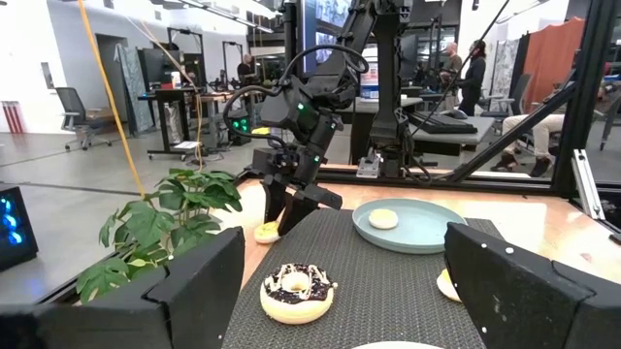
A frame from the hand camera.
<question>When you look at this photo, can you tell me which of the two, pixel (180, 218) or the donut at (267, 233), is positioned farther away from the camera that took it?
a. the donut at (267, 233)
b. pixel (180, 218)</question>
<answer>a</answer>
<question>does the camera sit more than 10 meters from pixel (187, 39)
a. Yes
b. No</question>
<answer>b</answer>
<question>Pixel (143, 152) — depth?
a. 9.36 meters
b. 4.52 meters
c. 19.39 meters
d. 2.18 meters</question>
<answer>b</answer>
